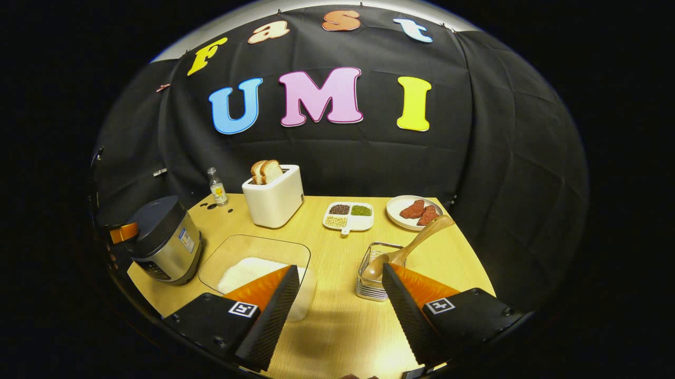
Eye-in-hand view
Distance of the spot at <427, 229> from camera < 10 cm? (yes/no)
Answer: No
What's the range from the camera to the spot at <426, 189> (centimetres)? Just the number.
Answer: 80.1
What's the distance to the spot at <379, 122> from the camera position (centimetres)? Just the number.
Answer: 66.0
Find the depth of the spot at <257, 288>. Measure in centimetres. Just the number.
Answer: 9.3
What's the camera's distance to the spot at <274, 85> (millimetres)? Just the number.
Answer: 568
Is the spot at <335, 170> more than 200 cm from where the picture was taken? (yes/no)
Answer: No
